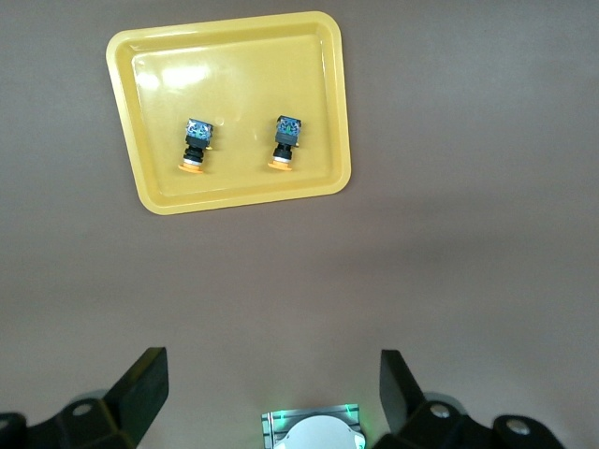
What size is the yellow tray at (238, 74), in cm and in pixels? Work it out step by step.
Real size ≈ 33.5 cm
Opposite edges: (122, 125), (344, 101)
Size in the image = √((344 − 122)² + (125 − 101)²) = 223 px
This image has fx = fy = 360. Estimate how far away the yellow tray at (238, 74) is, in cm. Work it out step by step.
Distance from the camera = focal length × real size ÷ size in the image = 360 × 33.5 ÷ 223 = 54.1 cm
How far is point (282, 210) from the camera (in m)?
0.610
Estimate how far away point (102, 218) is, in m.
0.592
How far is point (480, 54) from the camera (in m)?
0.566
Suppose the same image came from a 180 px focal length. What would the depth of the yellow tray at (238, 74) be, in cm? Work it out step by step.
Distance from the camera = focal length × real size ÷ size in the image = 180 × 33.5 ÷ 223 = 27.0 cm
